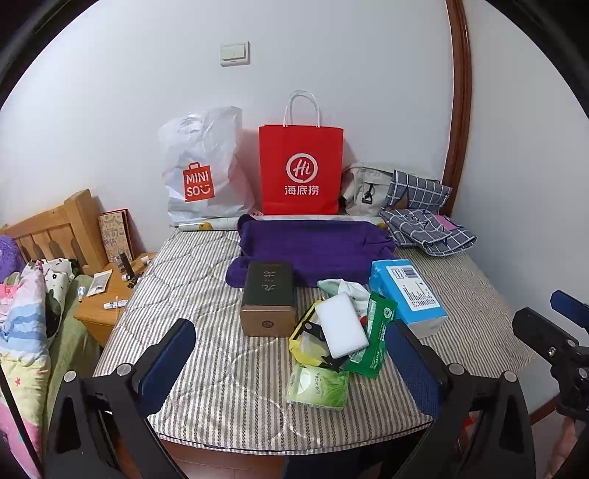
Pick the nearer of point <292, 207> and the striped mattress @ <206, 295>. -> The striped mattress @ <206, 295>
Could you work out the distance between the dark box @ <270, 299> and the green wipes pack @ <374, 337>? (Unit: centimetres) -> Approximately 16.2 cm
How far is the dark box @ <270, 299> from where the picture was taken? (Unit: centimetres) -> Approximately 32.5 cm
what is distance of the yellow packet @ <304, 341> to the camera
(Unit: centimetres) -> Approximately 29.3 cm
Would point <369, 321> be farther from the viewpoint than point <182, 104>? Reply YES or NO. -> NO
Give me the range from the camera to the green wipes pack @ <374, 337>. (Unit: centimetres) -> Approximately 29.4 cm
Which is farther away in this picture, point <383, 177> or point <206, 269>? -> Point <383, 177>
